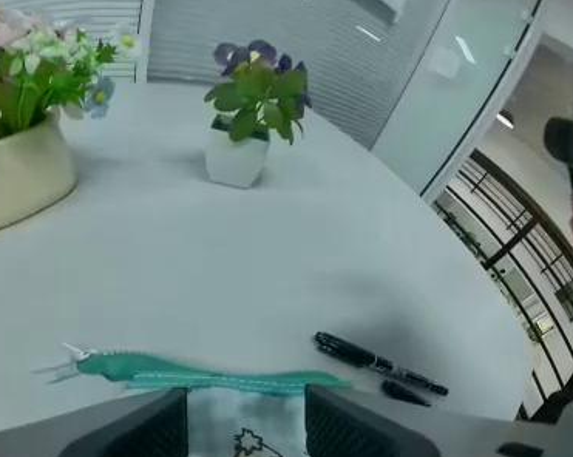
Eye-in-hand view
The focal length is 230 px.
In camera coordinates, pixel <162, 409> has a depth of 5.3 cm.
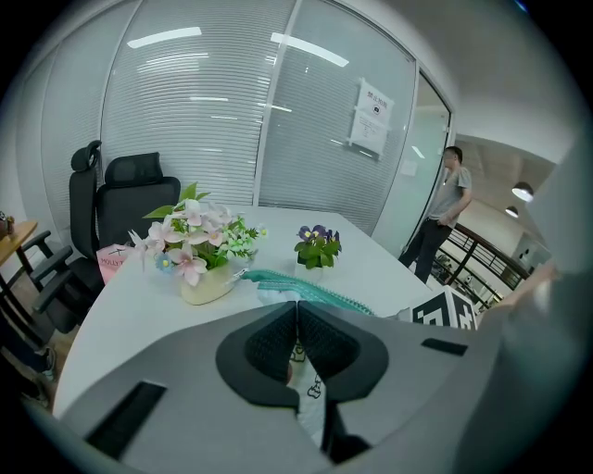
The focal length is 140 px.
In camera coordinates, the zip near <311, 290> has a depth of 12.8 cm.
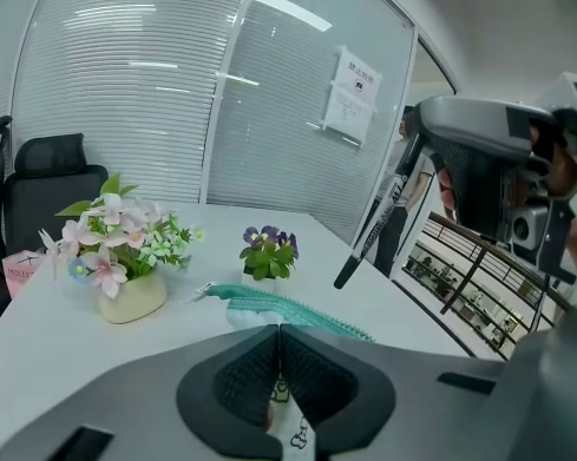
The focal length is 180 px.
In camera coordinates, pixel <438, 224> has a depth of 173.0 cm.
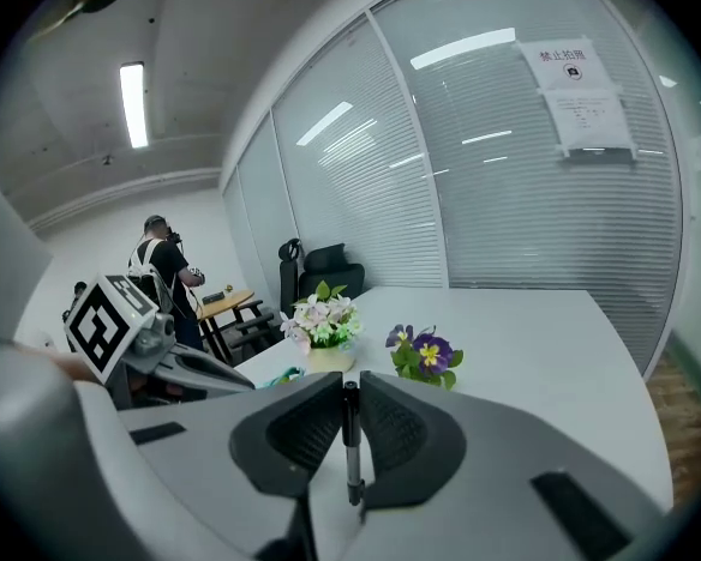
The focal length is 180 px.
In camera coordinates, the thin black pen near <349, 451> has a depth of 10.6 cm.
